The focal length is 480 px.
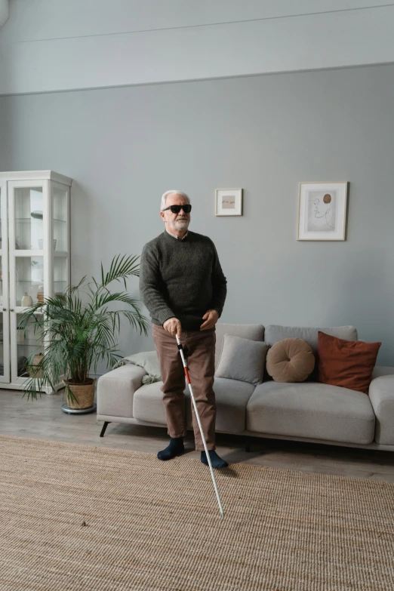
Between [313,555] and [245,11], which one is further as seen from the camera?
[245,11]

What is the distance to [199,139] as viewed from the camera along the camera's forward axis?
4.21 metres

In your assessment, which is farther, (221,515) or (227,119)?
(227,119)

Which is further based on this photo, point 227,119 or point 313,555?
point 227,119

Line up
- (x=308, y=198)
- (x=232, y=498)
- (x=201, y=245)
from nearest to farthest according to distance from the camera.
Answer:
(x=232, y=498) < (x=201, y=245) < (x=308, y=198)

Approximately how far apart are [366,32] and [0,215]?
11.3 feet

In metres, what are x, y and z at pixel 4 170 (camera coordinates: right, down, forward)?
(-1.89, -1.23, 4.77)

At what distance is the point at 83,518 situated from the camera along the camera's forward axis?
220cm

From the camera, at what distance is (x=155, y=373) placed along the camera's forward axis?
11.0 feet

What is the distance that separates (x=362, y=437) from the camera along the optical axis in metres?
2.78

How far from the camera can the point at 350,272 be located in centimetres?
390

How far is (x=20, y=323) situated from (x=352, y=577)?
11.4ft

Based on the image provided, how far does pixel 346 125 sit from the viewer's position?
3850 millimetres

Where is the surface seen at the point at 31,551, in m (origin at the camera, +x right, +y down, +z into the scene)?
(-0.67, 1.04, 1.96)

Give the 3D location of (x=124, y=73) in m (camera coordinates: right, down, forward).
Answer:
(-0.65, -1.99, 4.36)

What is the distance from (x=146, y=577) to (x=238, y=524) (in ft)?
1.69

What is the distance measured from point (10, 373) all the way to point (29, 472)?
6.52 feet

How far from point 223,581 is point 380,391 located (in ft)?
5.07

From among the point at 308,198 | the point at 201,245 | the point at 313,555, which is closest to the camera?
the point at 313,555

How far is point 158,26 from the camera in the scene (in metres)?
4.22

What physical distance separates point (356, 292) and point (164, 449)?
2.00 metres

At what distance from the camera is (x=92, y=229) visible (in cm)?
457

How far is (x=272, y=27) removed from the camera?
156 inches
